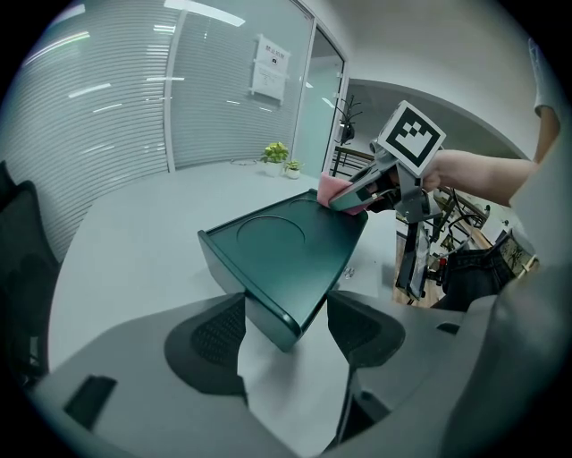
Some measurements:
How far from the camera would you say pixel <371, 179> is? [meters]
0.156 m from the camera.
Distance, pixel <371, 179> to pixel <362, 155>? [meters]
My estimate is 2.193 m.
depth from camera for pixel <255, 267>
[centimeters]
Roughly 11.5 cm.
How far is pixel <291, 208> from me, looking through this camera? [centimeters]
Somewhere near 21.3 cm.
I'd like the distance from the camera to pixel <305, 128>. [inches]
Looks like 51.4 in.
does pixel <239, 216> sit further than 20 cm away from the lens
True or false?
true
